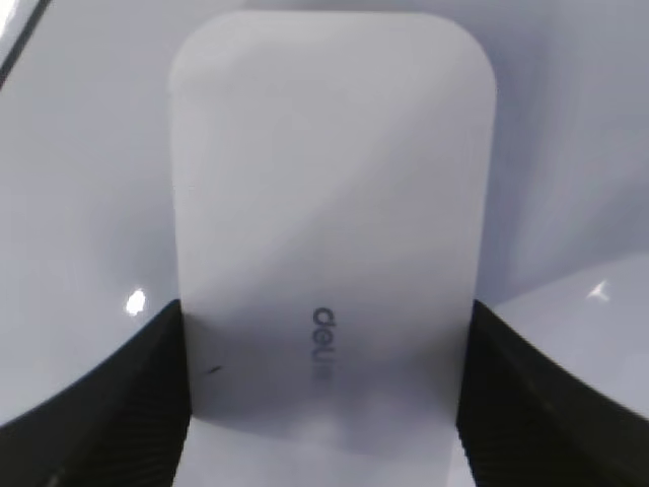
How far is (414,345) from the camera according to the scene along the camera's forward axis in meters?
0.104

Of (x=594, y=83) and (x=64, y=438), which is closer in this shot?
(x=64, y=438)

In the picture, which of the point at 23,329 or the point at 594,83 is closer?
the point at 594,83

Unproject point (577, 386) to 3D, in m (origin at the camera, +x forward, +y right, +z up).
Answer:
(0.080, 0.040, -0.026)

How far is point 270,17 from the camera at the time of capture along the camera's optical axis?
0.089 meters

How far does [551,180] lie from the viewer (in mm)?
122

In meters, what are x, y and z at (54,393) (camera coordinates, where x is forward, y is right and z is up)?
(0.159, -0.086, -0.053)

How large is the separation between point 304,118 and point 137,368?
5.3 centimetres

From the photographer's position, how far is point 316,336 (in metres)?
0.102

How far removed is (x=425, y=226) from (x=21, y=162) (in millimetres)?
107

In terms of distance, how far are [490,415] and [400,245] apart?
0.115 ft

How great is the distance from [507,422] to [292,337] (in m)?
0.043

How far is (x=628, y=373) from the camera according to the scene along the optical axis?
0.140m

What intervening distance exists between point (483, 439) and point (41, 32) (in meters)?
0.133

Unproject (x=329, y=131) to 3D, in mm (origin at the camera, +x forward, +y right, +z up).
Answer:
(92, 0, 17)

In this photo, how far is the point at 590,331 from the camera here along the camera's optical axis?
0.136 metres

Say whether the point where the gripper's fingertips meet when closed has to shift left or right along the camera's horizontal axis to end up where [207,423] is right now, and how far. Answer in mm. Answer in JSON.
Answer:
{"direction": "left", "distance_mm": 26}

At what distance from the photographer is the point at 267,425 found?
0.113 metres

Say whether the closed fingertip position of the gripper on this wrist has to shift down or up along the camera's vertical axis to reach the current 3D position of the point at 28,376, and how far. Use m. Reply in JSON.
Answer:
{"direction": "down", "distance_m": 0.022}

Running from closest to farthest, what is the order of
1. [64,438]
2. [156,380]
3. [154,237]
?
[64,438]
[156,380]
[154,237]

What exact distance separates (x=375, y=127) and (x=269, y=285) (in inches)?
1.47

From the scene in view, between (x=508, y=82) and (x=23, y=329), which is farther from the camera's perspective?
(x=23, y=329)

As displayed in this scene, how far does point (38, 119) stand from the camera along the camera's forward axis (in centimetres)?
12.7

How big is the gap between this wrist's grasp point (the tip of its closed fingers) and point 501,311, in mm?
51

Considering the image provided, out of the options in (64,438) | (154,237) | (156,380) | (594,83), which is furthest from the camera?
(154,237)

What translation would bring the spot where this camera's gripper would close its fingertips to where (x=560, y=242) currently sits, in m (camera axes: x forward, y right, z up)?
(0.006, 0.061, 0.021)

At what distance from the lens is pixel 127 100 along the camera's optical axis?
123 millimetres
